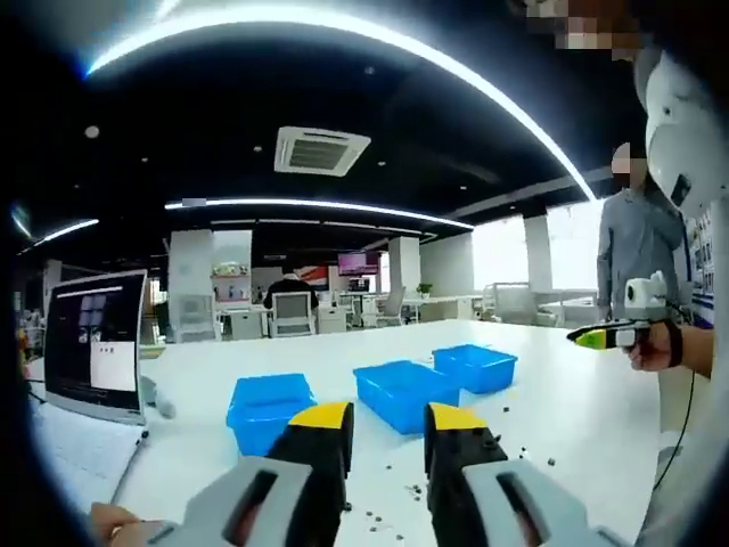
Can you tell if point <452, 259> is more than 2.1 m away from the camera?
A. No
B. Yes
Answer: B. Yes
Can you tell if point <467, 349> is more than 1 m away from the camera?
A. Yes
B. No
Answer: B. No
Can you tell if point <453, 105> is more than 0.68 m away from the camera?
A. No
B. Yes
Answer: B. Yes
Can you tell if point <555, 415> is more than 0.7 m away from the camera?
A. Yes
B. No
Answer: B. No
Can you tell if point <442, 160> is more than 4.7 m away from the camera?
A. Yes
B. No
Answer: B. No
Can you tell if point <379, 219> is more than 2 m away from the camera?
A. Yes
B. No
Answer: A. Yes
